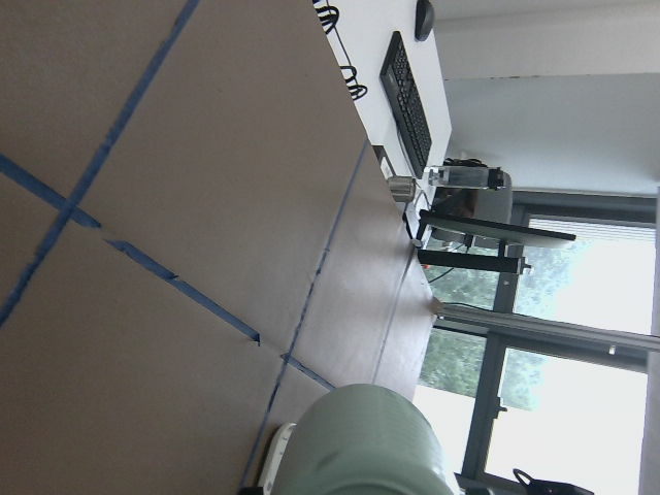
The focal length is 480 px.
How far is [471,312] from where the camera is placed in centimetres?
138.9

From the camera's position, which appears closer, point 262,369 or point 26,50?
point 26,50

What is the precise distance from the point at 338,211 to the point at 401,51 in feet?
1.886

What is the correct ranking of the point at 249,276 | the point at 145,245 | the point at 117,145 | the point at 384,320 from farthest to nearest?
the point at 384,320, the point at 249,276, the point at 145,245, the point at 117,145

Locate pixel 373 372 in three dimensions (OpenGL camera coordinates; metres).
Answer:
(0.092, -0.261, -1.022)

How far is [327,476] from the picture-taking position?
0.417 feet

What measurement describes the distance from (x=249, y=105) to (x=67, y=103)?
219mm

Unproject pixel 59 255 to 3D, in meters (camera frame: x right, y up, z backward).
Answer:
(-0.199, -0.004, -0.351)

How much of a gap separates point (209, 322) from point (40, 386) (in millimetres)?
185

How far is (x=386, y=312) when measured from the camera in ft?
3.456

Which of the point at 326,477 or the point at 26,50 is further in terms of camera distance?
the point at 26,50

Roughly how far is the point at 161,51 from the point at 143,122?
65 millimetres

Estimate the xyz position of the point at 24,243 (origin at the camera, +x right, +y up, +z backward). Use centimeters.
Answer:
(-20.9, 0.4, -32.7)

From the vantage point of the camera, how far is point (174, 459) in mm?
488

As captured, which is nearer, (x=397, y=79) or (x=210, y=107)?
(x=210, y=107)

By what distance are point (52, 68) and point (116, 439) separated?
0.304 m

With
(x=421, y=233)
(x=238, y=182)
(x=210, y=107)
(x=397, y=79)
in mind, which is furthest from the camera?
(x=421, y=233)

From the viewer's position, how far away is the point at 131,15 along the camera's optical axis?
1.255 ft

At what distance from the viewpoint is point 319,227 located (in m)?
0.714

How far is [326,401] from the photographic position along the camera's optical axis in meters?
0.174

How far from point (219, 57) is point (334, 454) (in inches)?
17.33

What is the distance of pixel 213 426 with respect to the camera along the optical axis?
539 millimetres

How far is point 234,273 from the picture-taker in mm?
541
